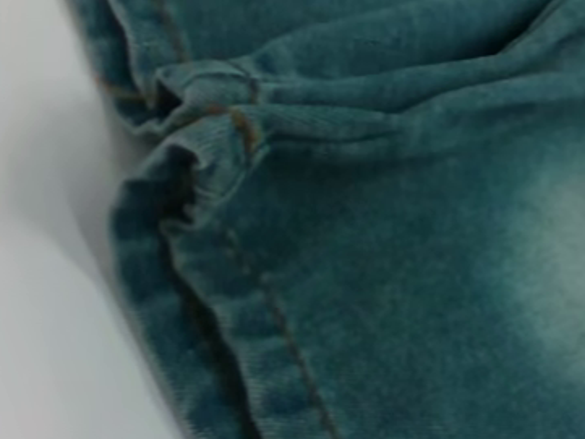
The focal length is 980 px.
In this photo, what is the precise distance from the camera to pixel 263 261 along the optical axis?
22.6 centimetres

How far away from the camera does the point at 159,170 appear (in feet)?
0.662

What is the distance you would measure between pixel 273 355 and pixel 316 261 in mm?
30

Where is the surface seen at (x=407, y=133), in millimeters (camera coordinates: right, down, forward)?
(27, -20, 235)

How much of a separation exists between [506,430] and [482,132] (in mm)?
79

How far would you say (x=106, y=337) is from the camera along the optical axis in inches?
8.07

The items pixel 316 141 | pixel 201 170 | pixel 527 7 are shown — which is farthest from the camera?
pixel 527 7

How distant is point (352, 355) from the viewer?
224 mm

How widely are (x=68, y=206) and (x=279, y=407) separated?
0.207 ft

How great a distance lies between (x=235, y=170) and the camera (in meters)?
0.206

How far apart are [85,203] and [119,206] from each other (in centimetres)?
1.5

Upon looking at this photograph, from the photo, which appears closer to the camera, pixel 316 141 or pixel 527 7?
pixel 316 141

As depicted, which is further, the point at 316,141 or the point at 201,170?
the point at 316,141

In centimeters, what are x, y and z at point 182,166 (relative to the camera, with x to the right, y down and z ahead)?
(-2.2, -1.1, 20.4)

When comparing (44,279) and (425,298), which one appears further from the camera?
(425,298)

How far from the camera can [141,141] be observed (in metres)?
0.232

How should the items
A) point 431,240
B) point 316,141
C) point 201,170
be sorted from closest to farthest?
point 201,170 → point 316,141 → point 431,240

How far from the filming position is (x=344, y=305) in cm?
23.0

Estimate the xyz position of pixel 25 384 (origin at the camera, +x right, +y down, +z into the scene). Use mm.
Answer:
(-52, 32, 193)

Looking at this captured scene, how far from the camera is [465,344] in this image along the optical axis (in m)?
0.241

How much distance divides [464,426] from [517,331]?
35mm

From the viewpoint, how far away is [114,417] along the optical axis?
0.645 feet

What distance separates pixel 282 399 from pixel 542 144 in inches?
4.99
